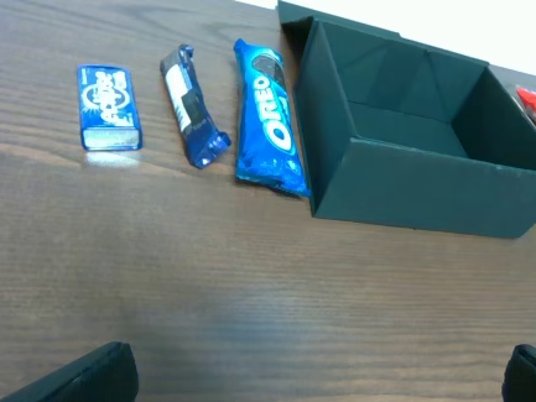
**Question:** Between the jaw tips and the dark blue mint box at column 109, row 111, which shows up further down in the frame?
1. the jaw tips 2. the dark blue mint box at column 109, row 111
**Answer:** 1. the jaw tips

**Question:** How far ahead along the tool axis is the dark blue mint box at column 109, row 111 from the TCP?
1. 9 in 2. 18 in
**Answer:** 1. 9 in

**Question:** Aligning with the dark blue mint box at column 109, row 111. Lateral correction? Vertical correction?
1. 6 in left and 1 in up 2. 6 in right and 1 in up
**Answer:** 1. 6 in left and 1 in up

